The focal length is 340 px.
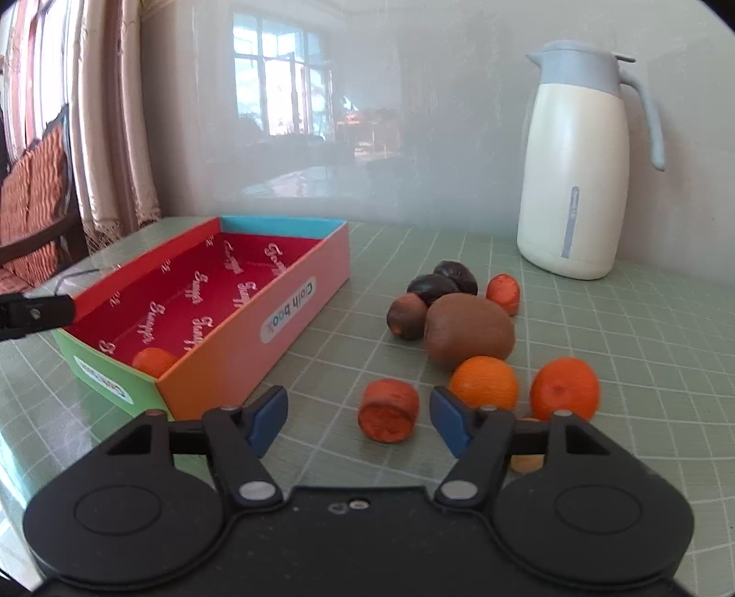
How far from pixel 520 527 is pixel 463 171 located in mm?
470

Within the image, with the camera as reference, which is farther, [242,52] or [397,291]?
[242,52]

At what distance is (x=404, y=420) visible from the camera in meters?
0.159

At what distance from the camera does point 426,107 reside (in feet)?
1.338

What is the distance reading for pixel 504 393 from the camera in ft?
0.526

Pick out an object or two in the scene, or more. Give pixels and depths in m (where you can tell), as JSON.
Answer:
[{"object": "small tan fruit", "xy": [527, 462]}, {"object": "colourful open box", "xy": [257, 339], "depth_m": 0.201}, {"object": "kiwi", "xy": [468, 337], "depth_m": 0.193}, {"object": "white jug", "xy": [577, 183], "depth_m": 0.271}, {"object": "brown fruit", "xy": [406, 316], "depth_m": 0.234}]

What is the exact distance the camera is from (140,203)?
23.95 inches

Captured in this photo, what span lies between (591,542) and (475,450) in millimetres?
37

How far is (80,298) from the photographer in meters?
0.208

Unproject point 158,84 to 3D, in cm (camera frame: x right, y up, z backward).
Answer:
(-44.8, 50.5, -53.4)

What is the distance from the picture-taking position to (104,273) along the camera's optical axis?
38.8 centimetres

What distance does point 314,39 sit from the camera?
40.3 centimetres

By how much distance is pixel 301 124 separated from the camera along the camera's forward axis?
1.602 feet

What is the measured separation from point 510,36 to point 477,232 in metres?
0.296

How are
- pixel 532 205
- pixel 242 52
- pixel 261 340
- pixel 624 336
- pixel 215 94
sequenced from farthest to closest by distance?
pixel 215 94, pixel 242 52, pixel 532 205, pixel 624 336, pixel 261 340

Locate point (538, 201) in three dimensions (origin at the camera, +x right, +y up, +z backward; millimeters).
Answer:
(188, 117, -315)

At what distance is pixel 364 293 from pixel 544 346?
162mm

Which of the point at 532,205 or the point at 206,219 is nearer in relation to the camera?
the point at 532,205
